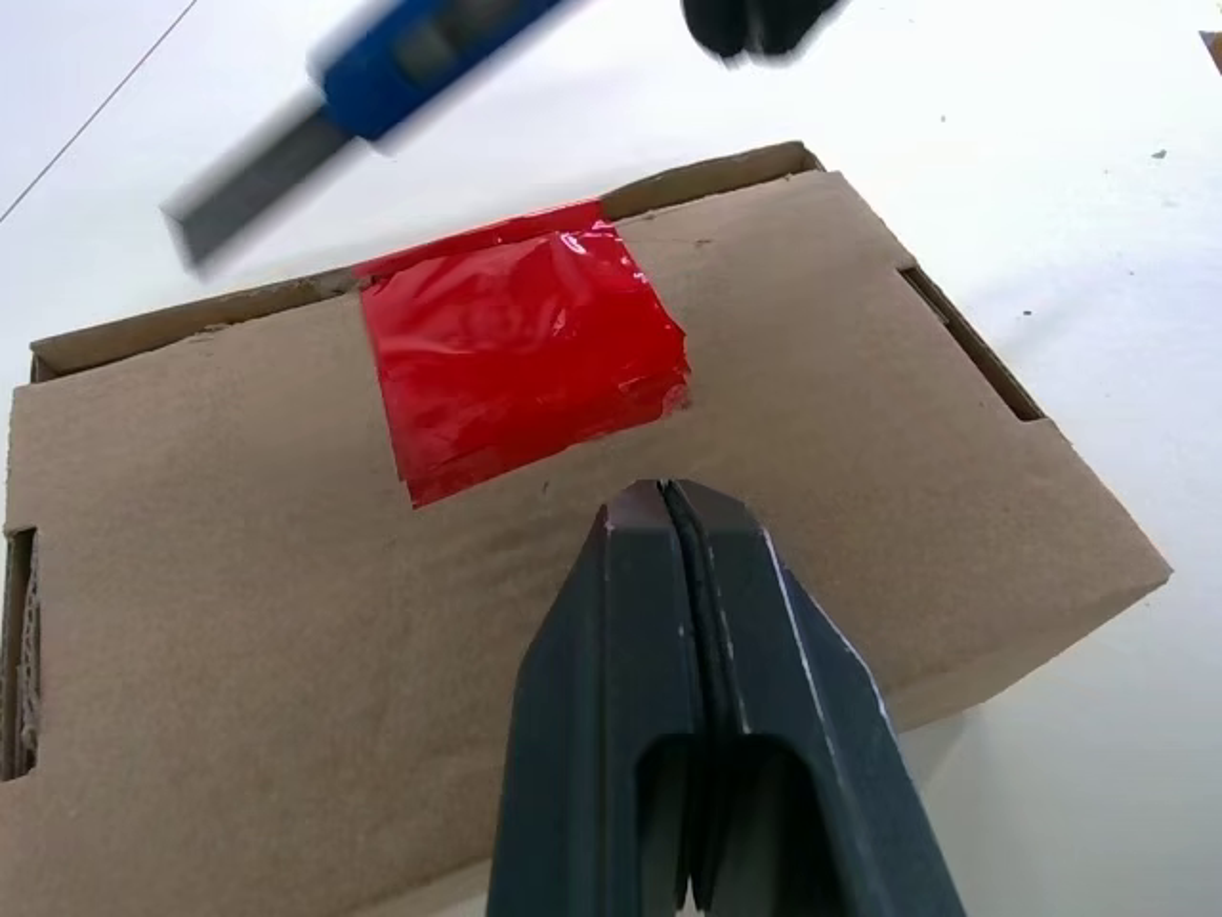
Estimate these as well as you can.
- Which side, left or right, should the arm veer to avoid clipping the box at <260, 654>?
- Right
- If the image were mistakenly rotated a full 360 degrees, which side of centre would the box at <260, 654> land on, left or right?
- Left
